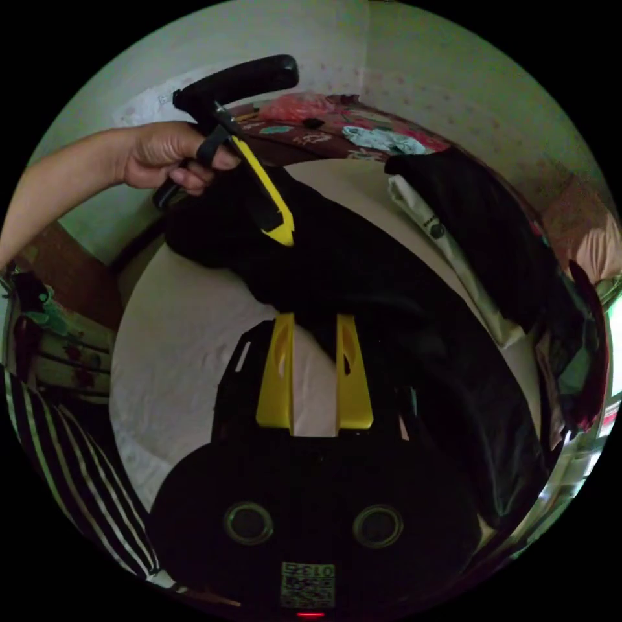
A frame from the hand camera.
Euclidean the surface at (354, 398)–the surface at (465, 293) (inches): 15.1
sensor-to-surface at (423, 243) distance (inches): 12.8
d(the surface at (269, 400), the surface at (365, 197)) (inches): 17.8
the surface at (264, 415) observed depth (inches): 2.4
depth at the surface at (269, 400) (inches): 2.7
distance from the surface at (347, 162) to the surface at (264, 415) (inches): 24.9
